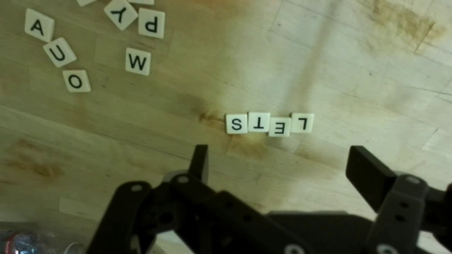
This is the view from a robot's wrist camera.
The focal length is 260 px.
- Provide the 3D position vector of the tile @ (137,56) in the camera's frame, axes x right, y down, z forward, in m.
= (-0.071, -0.056, 0.204)
